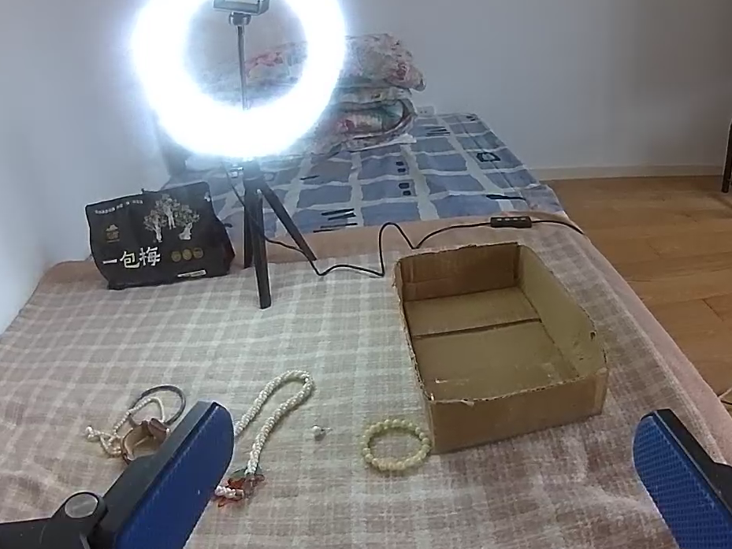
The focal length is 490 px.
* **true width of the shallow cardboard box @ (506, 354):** 19.0 centimetres.
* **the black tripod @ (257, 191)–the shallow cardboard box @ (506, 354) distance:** 40.2 centimetres.
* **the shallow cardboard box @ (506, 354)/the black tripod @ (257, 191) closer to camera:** The shallow cardboard box.
